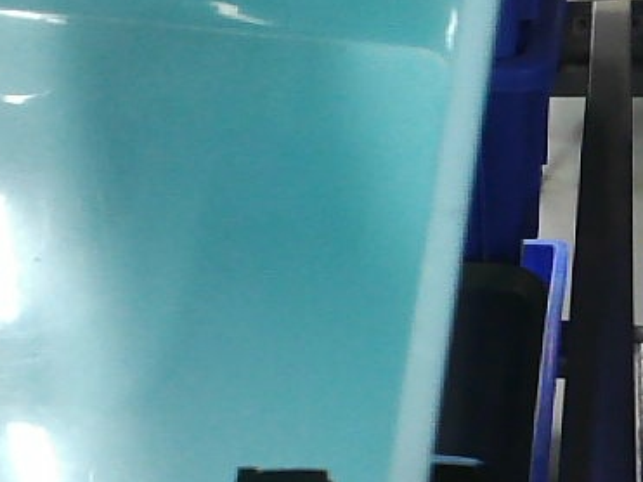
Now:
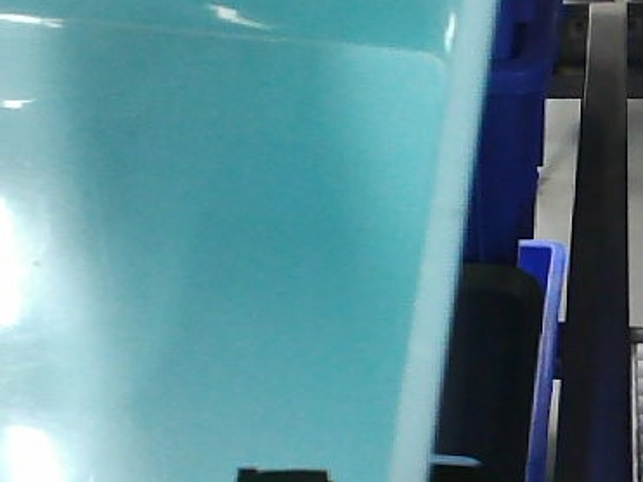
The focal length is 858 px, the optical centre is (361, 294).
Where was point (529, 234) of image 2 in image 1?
[533, 233]
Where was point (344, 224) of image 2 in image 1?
[346, 224]
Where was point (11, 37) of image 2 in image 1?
[9, 34]
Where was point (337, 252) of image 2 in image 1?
[339, 252]
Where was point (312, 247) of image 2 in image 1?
[315, 246]
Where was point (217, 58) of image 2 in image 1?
[218, 55]
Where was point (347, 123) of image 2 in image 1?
[350, 122]
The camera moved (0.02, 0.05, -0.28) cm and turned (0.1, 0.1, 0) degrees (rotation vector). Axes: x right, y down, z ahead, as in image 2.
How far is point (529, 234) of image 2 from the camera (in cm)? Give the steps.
Same point in image 1: (533, 233)
Lens distortion: small
Corrected for the turn = (533, 233) rotated by (-0.1, -0.1, 0) degrees = (531, 235)
Shift in x = 531 - 529 = 2 px, too small to triangulate
Estimated depth ≈ 57.3 cm
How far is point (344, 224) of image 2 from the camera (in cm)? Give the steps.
Same point in image 1: (346, 224)
Lens distortion: small
Corrected for the turn = (346, 224) rotated by (-0.1, -0.1, 0) degrees = (345, 226)
Shift in y = 226 - 224 = 2 px, too small to triangulate
Estimated depth ≈ 21.5 cm
